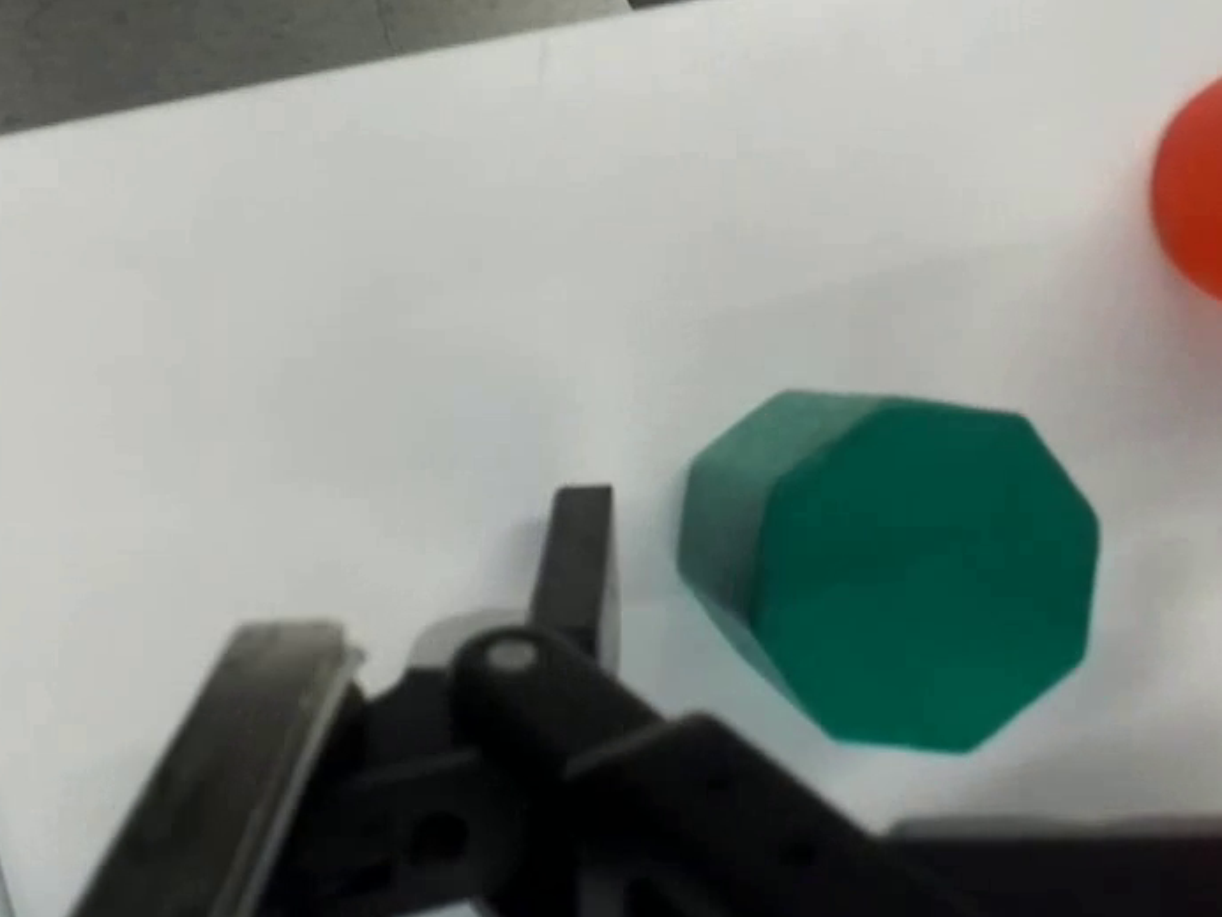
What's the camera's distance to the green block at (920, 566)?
148 mm
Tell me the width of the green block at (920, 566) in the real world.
52 mm
